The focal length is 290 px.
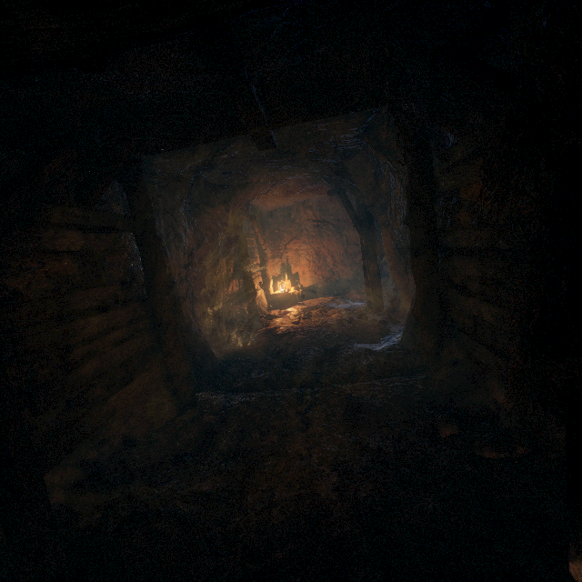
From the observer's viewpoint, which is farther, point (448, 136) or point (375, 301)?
point (375, 301)

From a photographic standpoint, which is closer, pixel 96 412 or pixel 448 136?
pixel 96 412

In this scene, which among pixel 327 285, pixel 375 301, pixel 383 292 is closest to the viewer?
pixel 375 301

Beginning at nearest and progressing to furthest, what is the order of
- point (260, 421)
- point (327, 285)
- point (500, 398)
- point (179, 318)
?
1. point (500, 398)
2. point (260, 421)
3. point (179, 318)
4. point (327, 285)

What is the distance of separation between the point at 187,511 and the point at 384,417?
2589 mm

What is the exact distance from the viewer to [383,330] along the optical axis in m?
7.47

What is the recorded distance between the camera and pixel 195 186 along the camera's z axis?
723 centimetres

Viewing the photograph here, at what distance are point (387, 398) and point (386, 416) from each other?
16.0 inches

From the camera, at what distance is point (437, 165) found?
4711 mm

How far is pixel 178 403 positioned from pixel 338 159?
651 centimetres

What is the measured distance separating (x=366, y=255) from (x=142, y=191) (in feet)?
22.4

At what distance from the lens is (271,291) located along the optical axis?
13.4m

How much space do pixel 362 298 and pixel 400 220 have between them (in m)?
6.14

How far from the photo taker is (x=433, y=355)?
4.32m

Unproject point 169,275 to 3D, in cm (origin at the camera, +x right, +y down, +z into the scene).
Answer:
(-243, -30, 582)

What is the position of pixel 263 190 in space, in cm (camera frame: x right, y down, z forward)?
(-94, -341, 988)

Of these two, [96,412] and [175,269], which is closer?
[96,412]

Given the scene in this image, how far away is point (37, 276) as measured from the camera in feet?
10.8

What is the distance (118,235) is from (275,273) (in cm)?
1100

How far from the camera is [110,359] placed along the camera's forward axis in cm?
367

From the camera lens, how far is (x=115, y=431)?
3.98m

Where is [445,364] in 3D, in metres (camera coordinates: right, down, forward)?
(2.16, 1.03, 4.08)

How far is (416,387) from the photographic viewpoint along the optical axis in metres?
4.51
